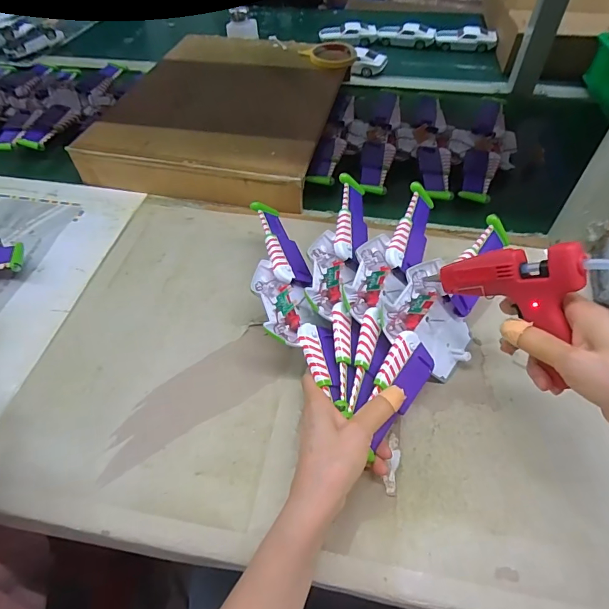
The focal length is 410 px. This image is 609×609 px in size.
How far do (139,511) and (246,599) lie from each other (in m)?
0.13

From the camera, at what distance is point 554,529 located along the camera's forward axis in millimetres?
346

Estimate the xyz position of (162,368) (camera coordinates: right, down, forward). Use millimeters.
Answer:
(-154, 70, 445)

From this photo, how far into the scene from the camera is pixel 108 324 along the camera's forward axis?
472 mm

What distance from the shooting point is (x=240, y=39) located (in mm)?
857

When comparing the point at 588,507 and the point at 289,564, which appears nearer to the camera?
the point at 289,564

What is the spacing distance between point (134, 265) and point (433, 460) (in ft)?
1.39

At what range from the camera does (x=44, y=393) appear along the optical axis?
16.50 inches

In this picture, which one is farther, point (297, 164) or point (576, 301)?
point (297, 164)

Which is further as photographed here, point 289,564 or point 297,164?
point 297,164

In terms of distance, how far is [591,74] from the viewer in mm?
783

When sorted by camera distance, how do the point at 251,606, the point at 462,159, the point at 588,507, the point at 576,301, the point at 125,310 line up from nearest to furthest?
the point at 251,606 < the point at 576,301 < the point at 588,507 < the point at 125,310 < the point at 462,159

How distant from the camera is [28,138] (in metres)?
0.69

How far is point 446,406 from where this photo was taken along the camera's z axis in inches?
16.27

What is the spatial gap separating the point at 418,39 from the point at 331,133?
0.45 meters

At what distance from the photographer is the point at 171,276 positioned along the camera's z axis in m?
0.52

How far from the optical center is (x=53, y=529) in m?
0.37

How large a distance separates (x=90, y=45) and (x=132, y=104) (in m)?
0.50

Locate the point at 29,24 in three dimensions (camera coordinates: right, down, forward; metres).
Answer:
(-0.708, -0.721, 1.059)

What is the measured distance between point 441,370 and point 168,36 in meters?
1.12

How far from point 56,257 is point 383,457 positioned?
1.607 ft

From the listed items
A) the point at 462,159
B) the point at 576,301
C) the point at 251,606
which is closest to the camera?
the point at 251,606

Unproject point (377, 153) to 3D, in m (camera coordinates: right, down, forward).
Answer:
(0.115, -0.237, 0.645)
